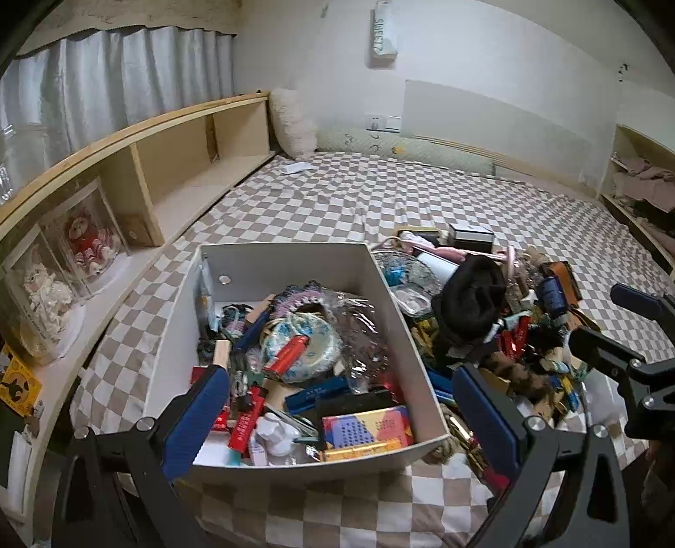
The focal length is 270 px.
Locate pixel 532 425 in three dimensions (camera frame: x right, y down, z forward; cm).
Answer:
(6.2, 4.7, 5.7)

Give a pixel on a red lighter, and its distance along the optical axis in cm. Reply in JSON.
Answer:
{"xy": [287, 353], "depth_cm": 28.4}

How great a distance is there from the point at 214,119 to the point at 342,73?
0.641 metres

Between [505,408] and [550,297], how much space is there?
0.450 m

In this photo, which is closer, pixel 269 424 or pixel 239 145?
pixel 269 424

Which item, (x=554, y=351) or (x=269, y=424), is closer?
(x=269, y=424)

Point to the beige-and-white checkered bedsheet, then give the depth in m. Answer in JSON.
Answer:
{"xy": [341, 197], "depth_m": 0.784}

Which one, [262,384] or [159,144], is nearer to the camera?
[262,384]

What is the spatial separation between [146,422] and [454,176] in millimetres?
1248

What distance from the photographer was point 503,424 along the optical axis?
63 mm

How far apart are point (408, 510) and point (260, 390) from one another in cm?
22.1

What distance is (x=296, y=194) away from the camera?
771 mm

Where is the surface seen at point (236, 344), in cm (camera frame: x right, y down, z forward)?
(-12.8, 8.8, 31.4)

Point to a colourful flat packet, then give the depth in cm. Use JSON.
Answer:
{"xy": [367, 427], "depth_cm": 23.1}

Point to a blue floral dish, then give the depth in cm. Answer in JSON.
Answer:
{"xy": [317, 340], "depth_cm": 31.1}

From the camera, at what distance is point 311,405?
0.846 ft

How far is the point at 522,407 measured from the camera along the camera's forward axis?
0.257m

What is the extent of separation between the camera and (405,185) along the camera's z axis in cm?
91.9

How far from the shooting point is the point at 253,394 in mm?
257

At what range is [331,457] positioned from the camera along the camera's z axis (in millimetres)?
199

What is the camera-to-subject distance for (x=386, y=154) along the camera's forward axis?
45.21 inches
